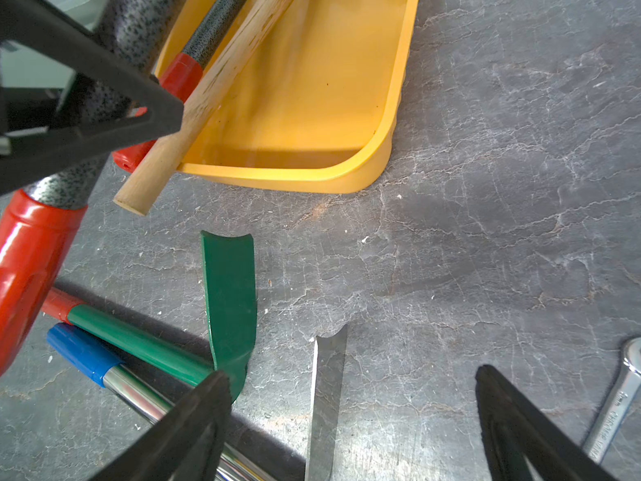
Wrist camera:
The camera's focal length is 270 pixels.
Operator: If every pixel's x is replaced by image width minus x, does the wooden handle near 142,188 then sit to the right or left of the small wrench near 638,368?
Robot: right
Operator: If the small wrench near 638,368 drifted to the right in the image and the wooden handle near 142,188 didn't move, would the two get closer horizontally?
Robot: no
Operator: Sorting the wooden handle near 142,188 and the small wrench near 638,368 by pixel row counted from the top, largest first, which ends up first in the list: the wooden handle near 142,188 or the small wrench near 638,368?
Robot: the small wrench
